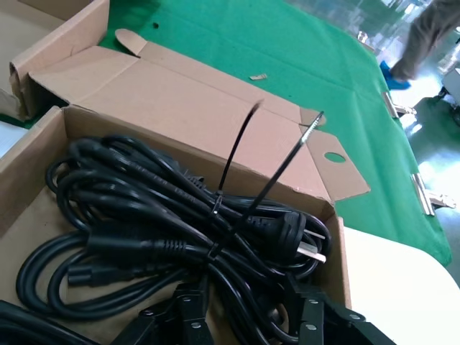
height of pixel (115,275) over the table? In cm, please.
4.3
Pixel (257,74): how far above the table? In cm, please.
0.0
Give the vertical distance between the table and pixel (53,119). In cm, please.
5.2
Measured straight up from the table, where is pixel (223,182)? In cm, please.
3.3
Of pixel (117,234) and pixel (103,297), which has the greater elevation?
pixel (117,234)
